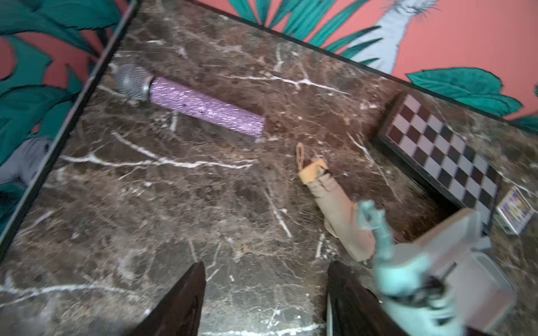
Prompt: An instruction says 'move ___ from the glittery microphone at column 203, row 108 to reach the tan umbrella at column 335, row 215' in the camera's view. Which word would make it wrong, right or left?
Response: left

Prompt: From which side of the photo should a sideways-moving cover start so that the tan umbrella at column 335, row 215 stays visible longer than the glittery microphone at column 203, row 108, left or right?
Response: left

